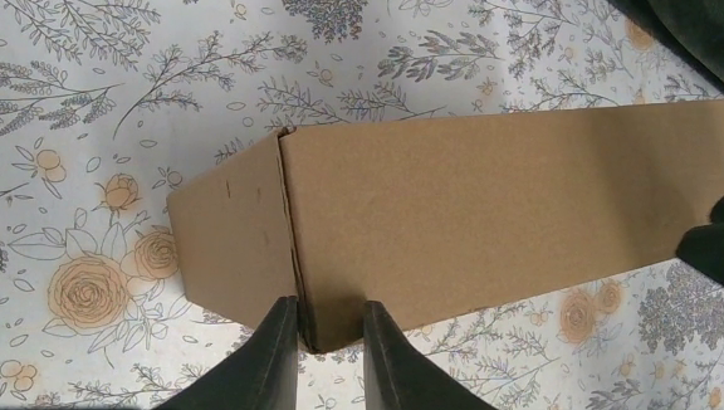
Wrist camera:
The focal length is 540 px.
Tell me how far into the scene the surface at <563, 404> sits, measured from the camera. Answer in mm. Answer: Estimated at 433 millimeters.
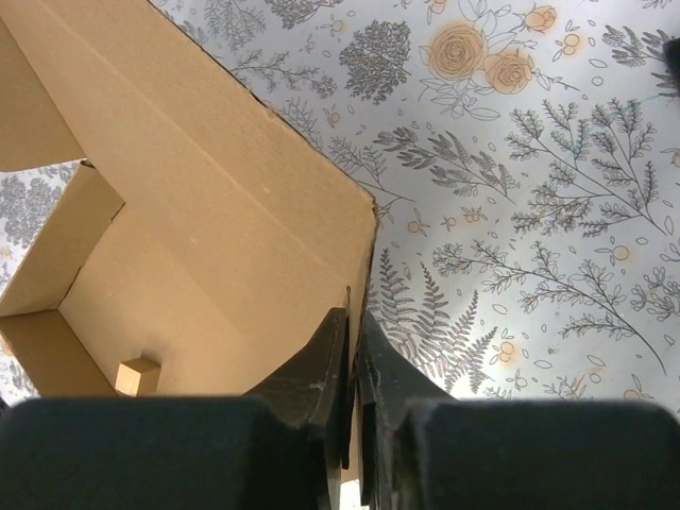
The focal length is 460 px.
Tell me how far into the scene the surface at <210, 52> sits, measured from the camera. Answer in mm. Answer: Estimated at 409 millimeters.
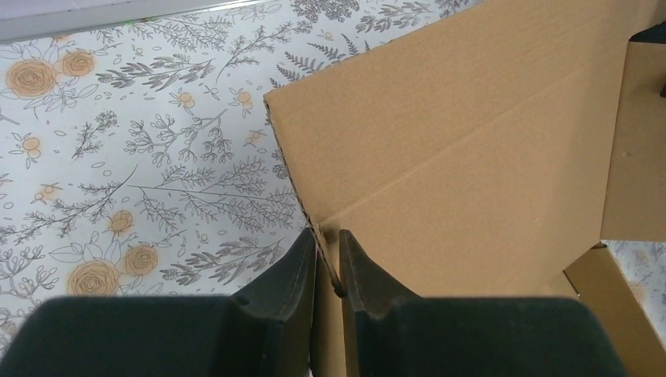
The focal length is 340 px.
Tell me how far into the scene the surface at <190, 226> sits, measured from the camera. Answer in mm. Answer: Estimated at 313 millimeters.
